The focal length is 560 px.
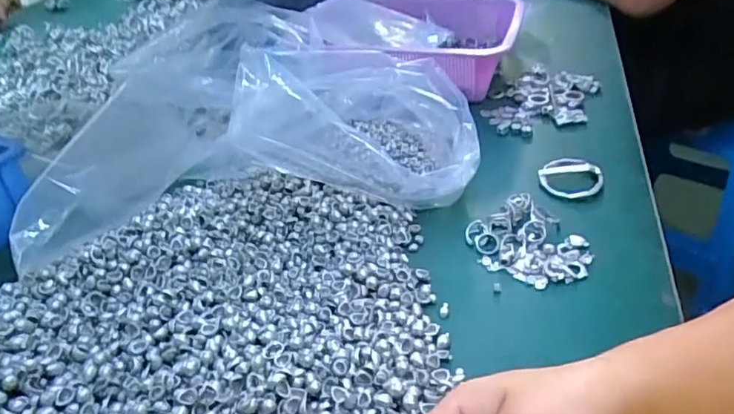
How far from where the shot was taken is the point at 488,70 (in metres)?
0.63

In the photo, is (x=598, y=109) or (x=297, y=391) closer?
(x=297, y=391)

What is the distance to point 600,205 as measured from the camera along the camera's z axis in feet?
1.66

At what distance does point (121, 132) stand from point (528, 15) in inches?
20.26

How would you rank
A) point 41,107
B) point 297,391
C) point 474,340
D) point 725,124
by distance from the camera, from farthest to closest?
1. point 725,124
2. point 41,107
3. point 474,340
4. point 297,391

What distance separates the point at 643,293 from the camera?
0.43 metres

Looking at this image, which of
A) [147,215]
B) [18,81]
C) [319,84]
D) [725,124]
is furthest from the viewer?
[725,124]

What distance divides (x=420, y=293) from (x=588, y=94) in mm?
360

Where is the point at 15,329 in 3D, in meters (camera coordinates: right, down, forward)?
(-0.243, 0.084, 0.384)

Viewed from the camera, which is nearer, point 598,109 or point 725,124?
point 598,109

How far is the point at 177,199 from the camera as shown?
0.52m

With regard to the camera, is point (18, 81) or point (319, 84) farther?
point (18, 81)

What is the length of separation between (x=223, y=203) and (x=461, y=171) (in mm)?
227

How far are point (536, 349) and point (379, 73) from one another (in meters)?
0.29

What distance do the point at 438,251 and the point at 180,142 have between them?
12.31 inches

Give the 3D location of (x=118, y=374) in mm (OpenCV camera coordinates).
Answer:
(-169, 114, 378)

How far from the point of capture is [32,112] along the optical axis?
2.274 ft

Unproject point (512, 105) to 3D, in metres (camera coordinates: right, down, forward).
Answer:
(0.171, -0.119, 0.654)

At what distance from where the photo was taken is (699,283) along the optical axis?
1.19 metres

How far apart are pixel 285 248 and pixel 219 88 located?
0.23 m

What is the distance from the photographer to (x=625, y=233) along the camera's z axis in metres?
0.47

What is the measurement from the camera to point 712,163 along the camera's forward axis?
121.0 cm

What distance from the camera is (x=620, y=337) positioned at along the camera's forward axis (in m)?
0.42
